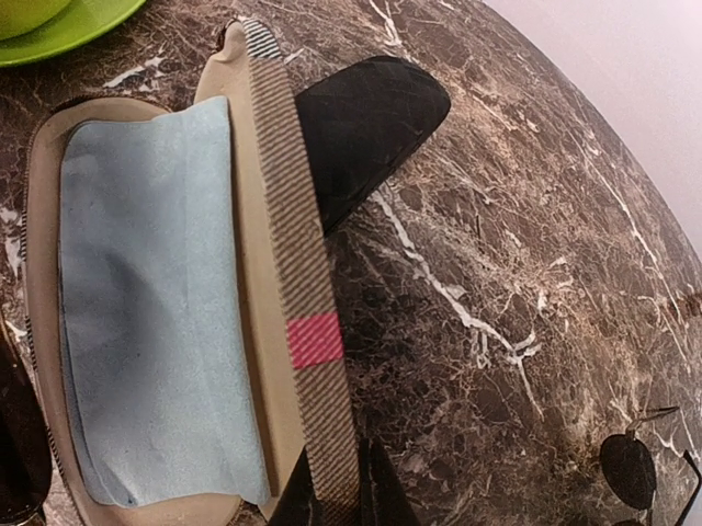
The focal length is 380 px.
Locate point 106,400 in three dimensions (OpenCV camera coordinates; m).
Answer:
(-0.076, 0.044, 0.101)

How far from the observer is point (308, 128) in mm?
160

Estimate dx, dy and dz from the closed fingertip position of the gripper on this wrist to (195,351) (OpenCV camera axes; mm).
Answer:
(-47, -24, 19)

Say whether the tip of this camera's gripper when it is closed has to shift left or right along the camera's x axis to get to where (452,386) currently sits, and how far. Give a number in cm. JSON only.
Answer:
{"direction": "right", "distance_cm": 5.9}

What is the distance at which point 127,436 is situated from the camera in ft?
0.330

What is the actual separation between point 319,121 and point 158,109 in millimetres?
73

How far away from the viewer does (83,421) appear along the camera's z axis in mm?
95

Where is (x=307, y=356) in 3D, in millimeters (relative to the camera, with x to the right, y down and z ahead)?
(-6, 17, 68)

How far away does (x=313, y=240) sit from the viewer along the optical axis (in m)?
0.073

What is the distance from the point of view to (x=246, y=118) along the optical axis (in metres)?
0.105

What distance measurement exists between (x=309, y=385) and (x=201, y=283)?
6.2cm

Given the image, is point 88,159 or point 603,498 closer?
point 88,159

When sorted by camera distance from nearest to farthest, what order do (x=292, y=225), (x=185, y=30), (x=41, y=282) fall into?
(x=292, y=225) < (x=41, y=282) < (x=185, y=30)

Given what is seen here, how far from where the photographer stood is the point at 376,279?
190 millimetres

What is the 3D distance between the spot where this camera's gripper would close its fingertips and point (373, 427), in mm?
77

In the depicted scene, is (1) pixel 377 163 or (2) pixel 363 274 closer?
(1) pixel 377 163

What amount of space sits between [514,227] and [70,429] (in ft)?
0.872

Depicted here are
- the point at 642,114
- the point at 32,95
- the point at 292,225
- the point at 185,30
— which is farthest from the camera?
the point at 642,114

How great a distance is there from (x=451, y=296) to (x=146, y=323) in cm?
15.5

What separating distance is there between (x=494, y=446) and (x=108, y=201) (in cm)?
22.1

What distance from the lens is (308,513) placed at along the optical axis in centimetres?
6.1

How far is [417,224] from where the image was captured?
0.686 feet

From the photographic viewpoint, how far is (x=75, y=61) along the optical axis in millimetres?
165

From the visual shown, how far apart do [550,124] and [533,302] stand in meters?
0.193

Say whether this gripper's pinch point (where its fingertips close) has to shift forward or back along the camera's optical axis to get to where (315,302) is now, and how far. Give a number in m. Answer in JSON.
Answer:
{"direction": "back", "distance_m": 0.023}

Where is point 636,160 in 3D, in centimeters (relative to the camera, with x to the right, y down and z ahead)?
(39.5, -13.8, 38.2)

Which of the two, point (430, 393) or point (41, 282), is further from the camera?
point (430, 393)
